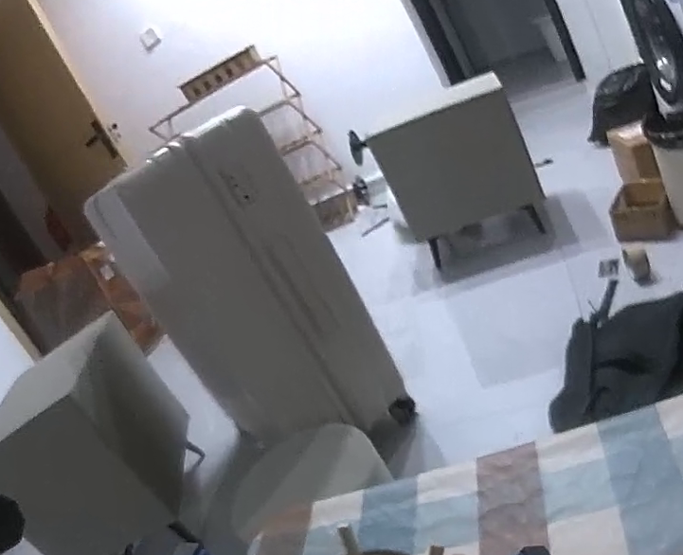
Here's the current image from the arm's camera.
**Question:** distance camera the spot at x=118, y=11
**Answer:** 2.665 metres

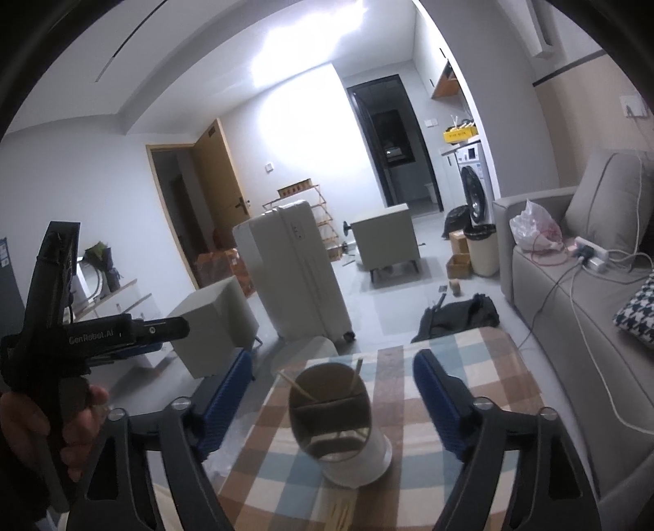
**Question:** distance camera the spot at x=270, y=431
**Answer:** 0.450 metres

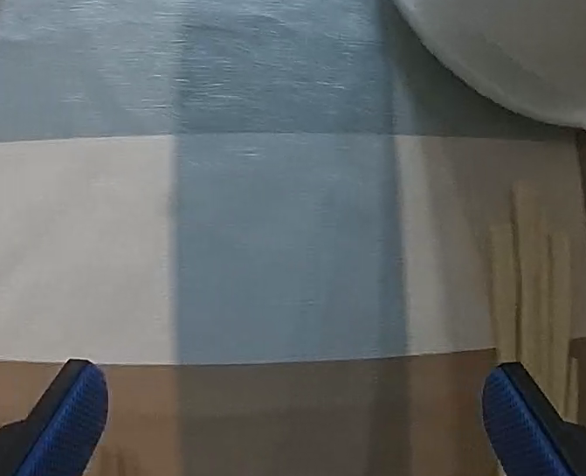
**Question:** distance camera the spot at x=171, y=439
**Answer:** 0.134 metres

